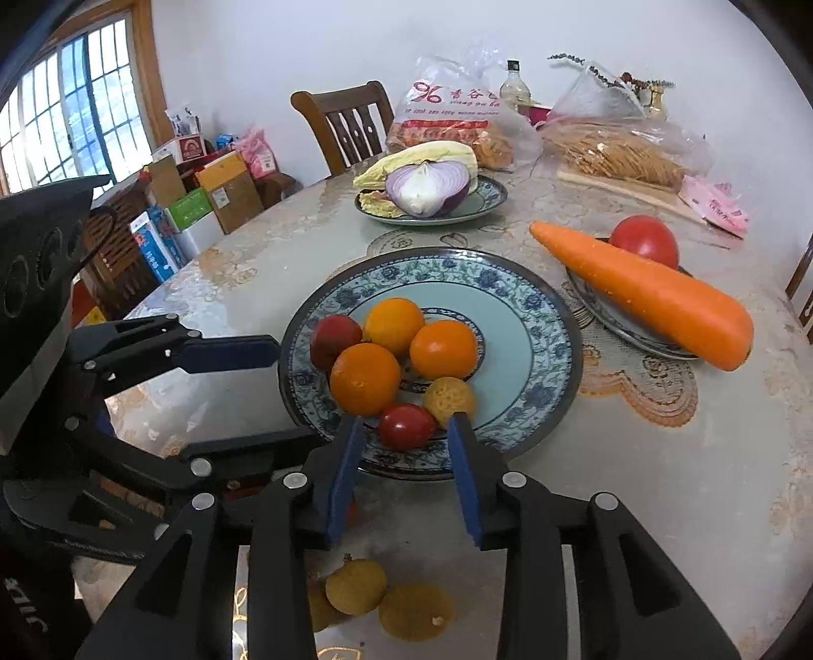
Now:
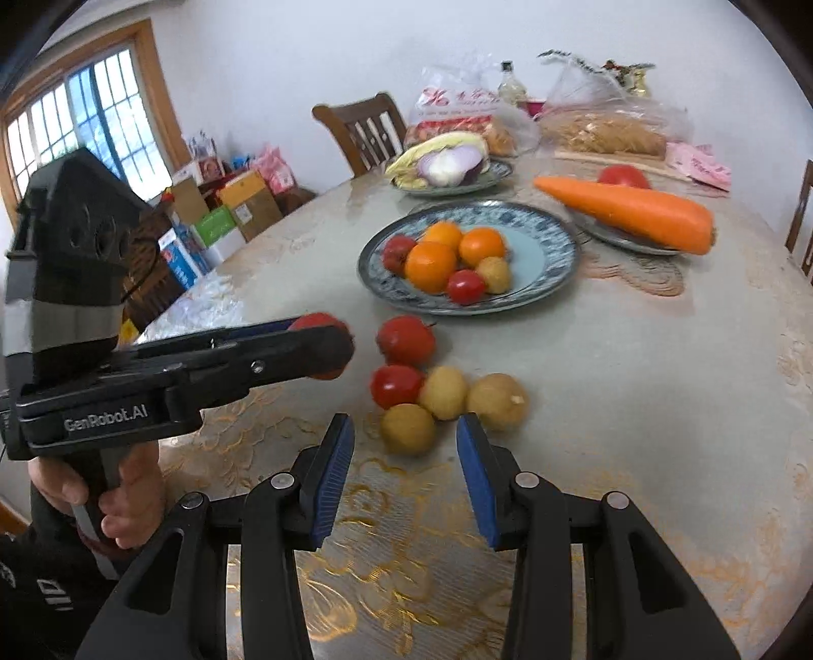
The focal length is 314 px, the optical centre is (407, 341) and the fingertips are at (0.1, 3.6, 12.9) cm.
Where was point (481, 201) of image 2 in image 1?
[457, 251]
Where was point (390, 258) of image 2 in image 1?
[318, 350]
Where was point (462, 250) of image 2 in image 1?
[413, 353]
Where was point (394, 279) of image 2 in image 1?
[323, 377]
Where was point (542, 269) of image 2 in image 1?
[524, 383]
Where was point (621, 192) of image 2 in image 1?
[648, 271]
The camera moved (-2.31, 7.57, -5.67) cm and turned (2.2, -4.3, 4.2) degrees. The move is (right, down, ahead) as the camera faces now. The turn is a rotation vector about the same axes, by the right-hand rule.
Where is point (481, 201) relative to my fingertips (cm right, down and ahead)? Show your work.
In image 1: (457, 251)
Lens distortion: too large to triangulate
Depth ≈ 28.7 cm
Right of the camera ≈ 7.5 cm
Down from the camera ≈ -14.0 cm
Offset = (right, down, depth) - fingertips = (7.5, -14.0, 28.7) - (0.1, 3.6, 12.9) = (7.4, -17.6, 15.8) cm
Would the fingertips close on that exact spot? no
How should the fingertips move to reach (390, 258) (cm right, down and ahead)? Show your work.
In image 1: (318, 350)
Lens distortion: small
Without the rotation = (318, 350) rotated by (-2.2, 4.3, -4.2) degrees = (344, 367)
Shift in y = 367 - 258 = 109 px
Pixels from centre = 367 - 341 = 26 px
Depth = (focal length * move down - pixels from centre * move ahead) / shift = (314 * 7.57 - 26 * (-5.67)) / 109 = (2376.98 - (-147.42)) / 109 = 2524.4 / 109 = 23.2 cm
Right of the camera ≈ -1.3 cm
Down from the camera ≈ -6.3 cm
Offset = (right, down, depth) - fingertips = (-1.3, -6.3, 23.2) - (0.1, 3.6, 12.9) = (-1.4, -9.9, 10.3) cm
Would the fingertips close on that exact spot? no
